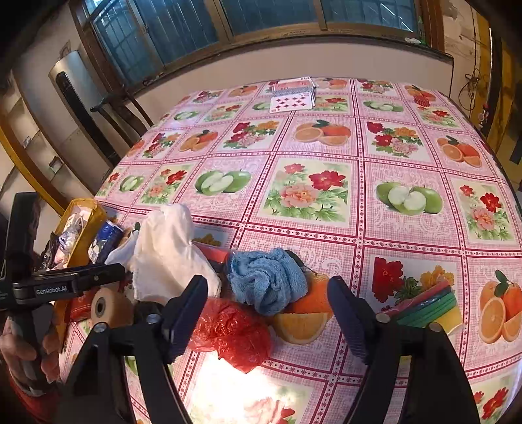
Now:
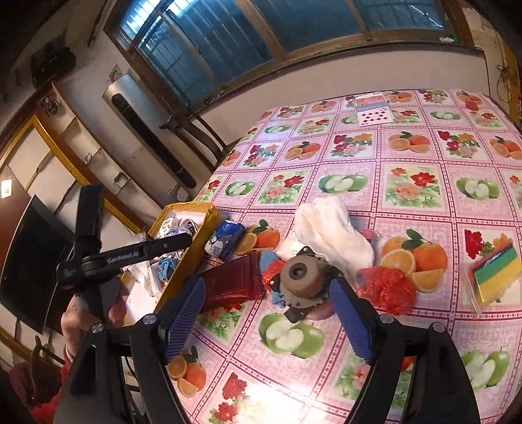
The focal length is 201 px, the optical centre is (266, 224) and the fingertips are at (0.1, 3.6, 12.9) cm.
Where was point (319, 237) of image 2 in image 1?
[157, 256]
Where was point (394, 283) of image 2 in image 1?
[237, 330]
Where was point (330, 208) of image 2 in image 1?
[170, 221]
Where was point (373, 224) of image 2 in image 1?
[239, 240]
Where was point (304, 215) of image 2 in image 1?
[148, 225]
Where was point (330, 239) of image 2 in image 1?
[165, 260]
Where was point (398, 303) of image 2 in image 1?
[239, 356]
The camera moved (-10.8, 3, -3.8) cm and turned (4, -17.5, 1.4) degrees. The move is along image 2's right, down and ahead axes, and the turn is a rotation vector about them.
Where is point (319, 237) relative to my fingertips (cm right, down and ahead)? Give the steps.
Match in image 1: (157, 256)
Lens distortion: too large to triangulate
Estimated depth: about 22.0 cm
Right of the camera = (x - centre x) * depth / focal length = (319 - 266) * 22.0 / 201 = 5.8 cm
Down from the camera = (y - centre y) * depth / focal length = (237 - 224) * 22.0 / 201 = 1.4 cm
From the fingertips = (right, down, depth) - fingertips = (5.8, 1.4, 22.0) - (0.1, 3.6, 12.9) = (5.7, -2.2, 9.1) cm
If I closed now, would that point be between the fingertips? no
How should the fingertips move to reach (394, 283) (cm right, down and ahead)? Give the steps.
Match in image 1: (237, 330)
Lens distortion: too large to triangulate
Estimated depth: about 16.0 cm
Right of the camera: about 12.4 cm
Down from the camera: about 5.7 cm
From the fingertips = (right, down, depth) - fingertips = (12.4, 5.7, 16.0) - (0.1, 3.6, 12.9) = (12.3, 2.1, 3.1) cm
If I closed now, would that point be between the fingertips? no
